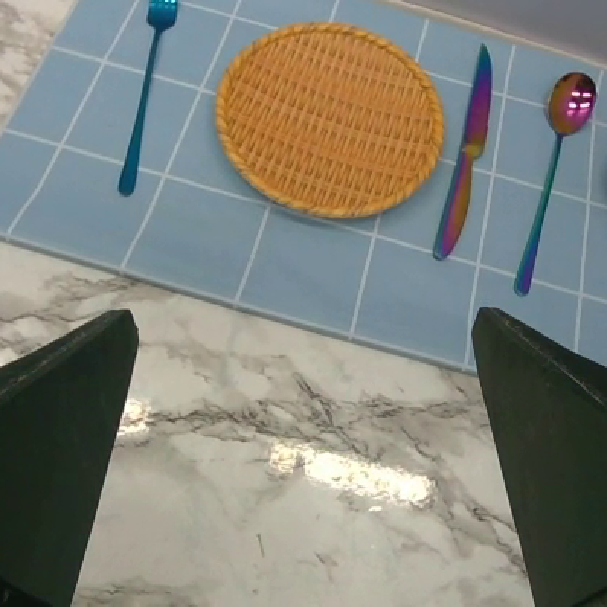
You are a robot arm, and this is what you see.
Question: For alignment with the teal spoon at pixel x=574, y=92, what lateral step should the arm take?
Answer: Roughly 21.7 cm to the right for the teal spoon at pixel x=574, y=92.

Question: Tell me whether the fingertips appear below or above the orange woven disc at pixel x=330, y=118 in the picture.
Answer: The fingertips appear below the orange woven disc at pixel x=330, y=118 in the picture.

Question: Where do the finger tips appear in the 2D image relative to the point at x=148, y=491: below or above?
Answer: In the 2D image, the finger tips are above the point at x=148, y=491.

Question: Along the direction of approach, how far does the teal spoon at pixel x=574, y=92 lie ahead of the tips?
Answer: 33.7 cm or so.

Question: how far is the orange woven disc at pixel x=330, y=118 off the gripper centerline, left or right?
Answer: 1.2 cm to the right, roughly.

